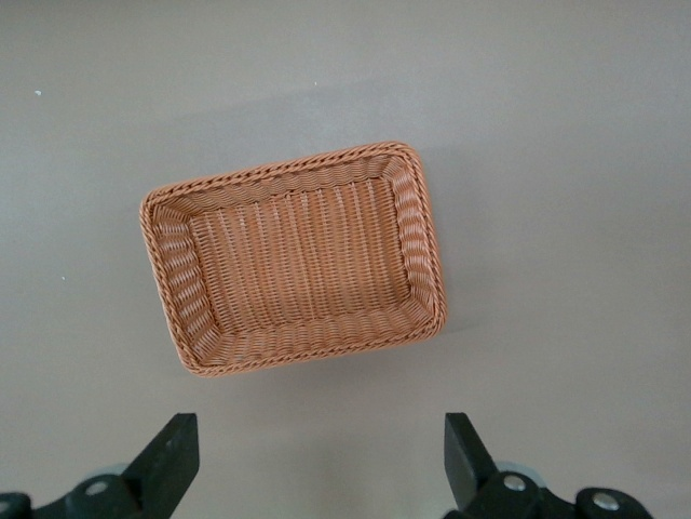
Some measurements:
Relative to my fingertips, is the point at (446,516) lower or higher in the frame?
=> lower
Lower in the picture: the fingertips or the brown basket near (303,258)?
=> the fingertips
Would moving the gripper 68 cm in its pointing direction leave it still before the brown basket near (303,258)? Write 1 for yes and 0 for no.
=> 0
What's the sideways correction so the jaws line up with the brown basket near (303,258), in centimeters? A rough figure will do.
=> 5 to the left
